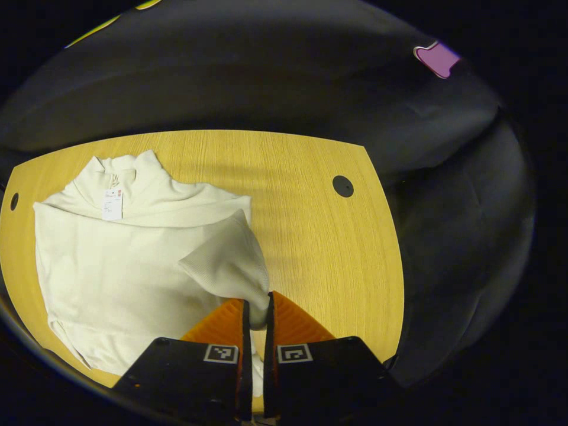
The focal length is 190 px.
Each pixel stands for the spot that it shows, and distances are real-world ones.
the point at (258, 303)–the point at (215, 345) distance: 61 millimetres
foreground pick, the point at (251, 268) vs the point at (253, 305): the point at (253, 305)
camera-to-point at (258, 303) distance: 118 millimetres
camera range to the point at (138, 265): 180 millimetres
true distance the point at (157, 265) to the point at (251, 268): 135 millimetres
